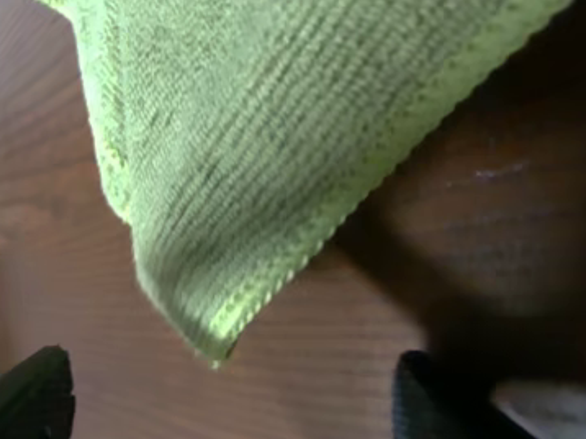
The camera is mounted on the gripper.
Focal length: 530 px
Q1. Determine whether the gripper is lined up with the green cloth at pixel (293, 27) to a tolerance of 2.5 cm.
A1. no

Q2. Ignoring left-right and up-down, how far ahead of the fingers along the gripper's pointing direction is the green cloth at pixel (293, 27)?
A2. That'd be 0.005 m.

